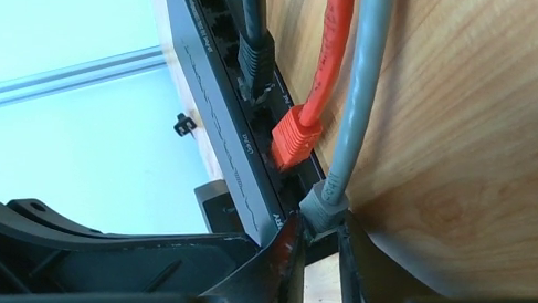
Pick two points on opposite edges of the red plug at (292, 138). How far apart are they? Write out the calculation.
Physical span ≈ 1.4 cm
Edges: (276, 125), (310, 152)
Apparent span = √((310 - 276)² + (152 - 125)²) = 43 px
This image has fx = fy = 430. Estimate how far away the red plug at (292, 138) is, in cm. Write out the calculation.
Depth = focal length · physical span / apparent span = 430 · 1.4 / 43 = 14.0 cm
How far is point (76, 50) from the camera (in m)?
0.700
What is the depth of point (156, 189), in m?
0.746
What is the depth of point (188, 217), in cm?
74.7
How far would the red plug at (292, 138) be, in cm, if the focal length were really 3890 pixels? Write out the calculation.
Depth = focal length · physical span / apparent span = 3890 · 1.4 / 43 = 126.7 cm
